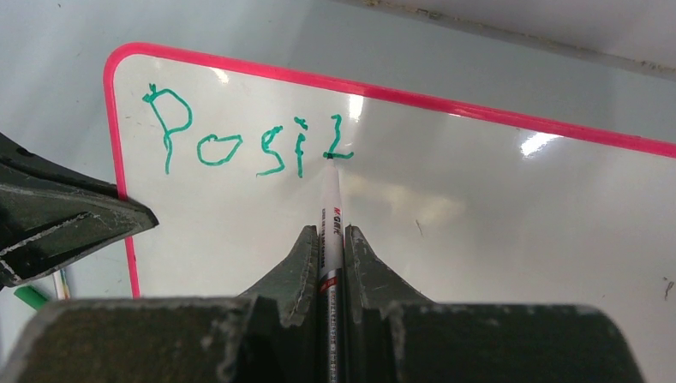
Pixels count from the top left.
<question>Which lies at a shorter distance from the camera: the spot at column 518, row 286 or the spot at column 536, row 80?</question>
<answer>The spot at column 518, row 286.</answer>
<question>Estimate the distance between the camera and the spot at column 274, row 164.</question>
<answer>Around 20.1 centimetres.</answer>
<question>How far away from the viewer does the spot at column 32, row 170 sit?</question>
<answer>Around 21.2 centimetres.</answer>
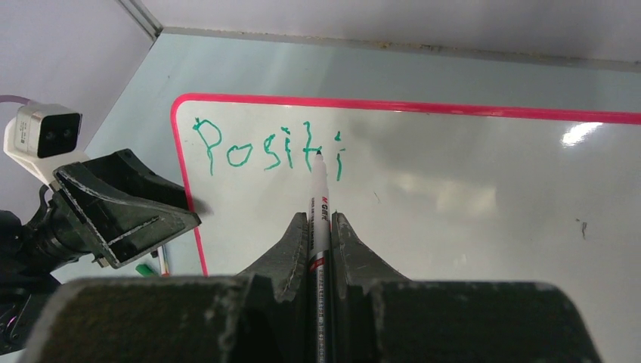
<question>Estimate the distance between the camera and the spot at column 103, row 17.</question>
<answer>Around 66.3 centimetres.</answer>
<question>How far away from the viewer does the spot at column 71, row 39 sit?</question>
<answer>Around 62.2 centimetres.</answer>
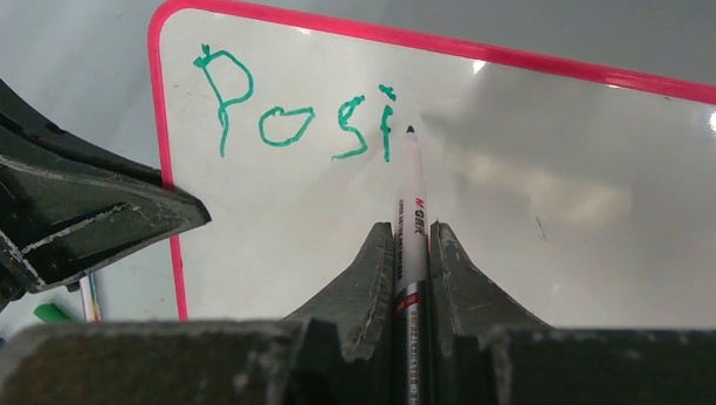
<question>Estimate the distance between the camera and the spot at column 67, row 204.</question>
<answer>Around 25.5 centimetres.</answer>
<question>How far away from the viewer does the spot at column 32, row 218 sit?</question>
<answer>Around 25.6 centimetres.</answer>
